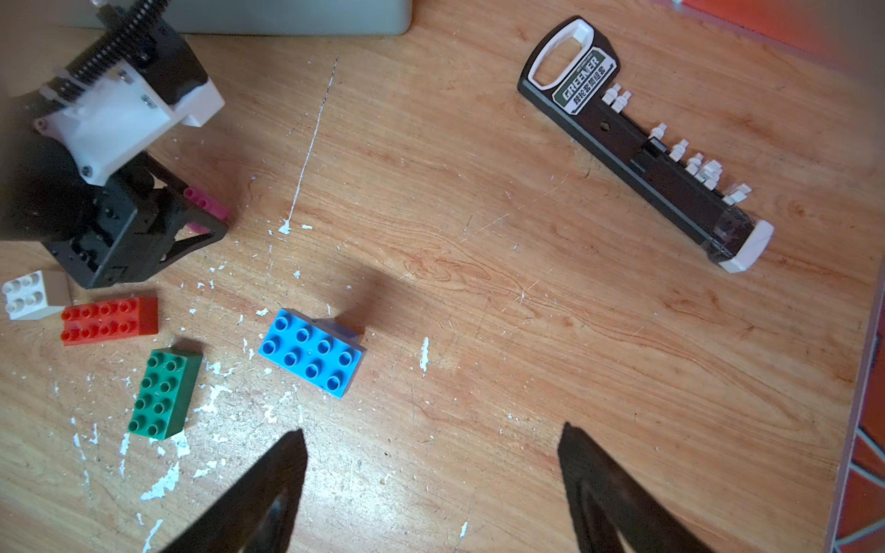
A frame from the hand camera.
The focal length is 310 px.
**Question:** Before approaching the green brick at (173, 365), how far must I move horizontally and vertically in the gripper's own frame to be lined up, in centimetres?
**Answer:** Shift 22.1 centimetres to the left and 9.7 centimetres down.

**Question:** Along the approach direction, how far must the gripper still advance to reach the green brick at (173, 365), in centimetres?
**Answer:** Roughly 13.5 centimetres.

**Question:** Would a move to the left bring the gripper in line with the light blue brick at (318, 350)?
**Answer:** Yep

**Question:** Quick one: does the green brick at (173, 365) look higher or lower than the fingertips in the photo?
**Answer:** The green brick at (173, 365) is higher in the photo.

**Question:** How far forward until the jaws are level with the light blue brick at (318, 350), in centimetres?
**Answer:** That'd be 9.6 centimetres.

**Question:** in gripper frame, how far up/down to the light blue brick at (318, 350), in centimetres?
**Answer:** Move 4.7 centimetres down.

